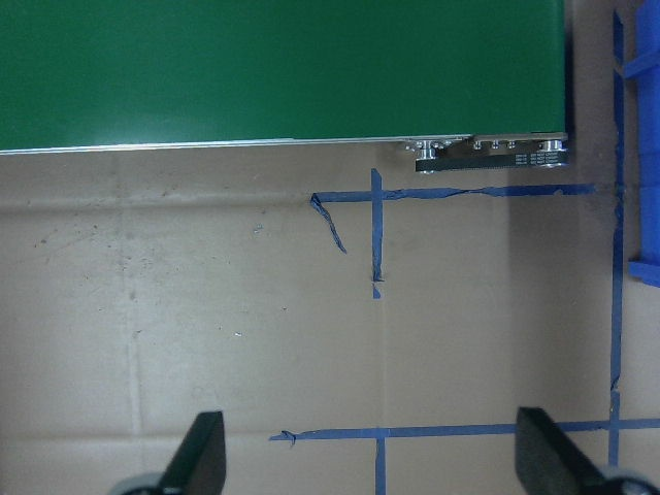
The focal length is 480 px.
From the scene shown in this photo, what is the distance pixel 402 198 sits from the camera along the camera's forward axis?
47.0cm

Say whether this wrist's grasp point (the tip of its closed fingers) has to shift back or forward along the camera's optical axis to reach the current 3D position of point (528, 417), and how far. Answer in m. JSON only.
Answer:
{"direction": "back", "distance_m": 0.023}

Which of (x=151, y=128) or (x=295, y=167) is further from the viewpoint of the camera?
(x=295, y=167)

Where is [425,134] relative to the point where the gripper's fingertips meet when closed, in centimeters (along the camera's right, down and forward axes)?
(6.5, -15.1, 23.5)

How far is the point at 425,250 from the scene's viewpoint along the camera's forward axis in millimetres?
474

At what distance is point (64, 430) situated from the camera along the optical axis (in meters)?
0.49

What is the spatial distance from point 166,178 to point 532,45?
34.9 centimetres

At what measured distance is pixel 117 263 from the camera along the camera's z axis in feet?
1.56

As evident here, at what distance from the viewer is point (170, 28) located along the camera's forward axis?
0.39 m

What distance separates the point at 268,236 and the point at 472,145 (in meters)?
0.21

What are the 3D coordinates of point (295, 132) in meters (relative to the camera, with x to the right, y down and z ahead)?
(-0.030, -0.095, 0.396)

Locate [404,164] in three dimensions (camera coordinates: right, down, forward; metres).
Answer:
(0.071, -0.081, 0.468)

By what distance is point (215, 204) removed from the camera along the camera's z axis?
18.53 inches

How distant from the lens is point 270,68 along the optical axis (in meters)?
0.39

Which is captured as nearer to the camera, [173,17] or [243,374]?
[173,17]

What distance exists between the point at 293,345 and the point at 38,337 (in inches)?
10.08

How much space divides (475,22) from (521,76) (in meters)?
0.06

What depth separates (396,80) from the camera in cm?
39.4

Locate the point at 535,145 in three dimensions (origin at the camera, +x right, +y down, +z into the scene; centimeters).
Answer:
(17.0, -8.5, 40.1)

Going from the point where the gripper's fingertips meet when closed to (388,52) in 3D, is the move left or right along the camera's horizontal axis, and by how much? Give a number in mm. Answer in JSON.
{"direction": "right", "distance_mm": 34}

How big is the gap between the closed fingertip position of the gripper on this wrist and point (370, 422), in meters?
0.35

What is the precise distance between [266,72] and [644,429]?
1.659 feet

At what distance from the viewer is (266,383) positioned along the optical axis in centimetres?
48.3

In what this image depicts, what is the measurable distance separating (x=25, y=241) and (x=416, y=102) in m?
0.40

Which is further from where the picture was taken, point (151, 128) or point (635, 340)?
point (635, 340)
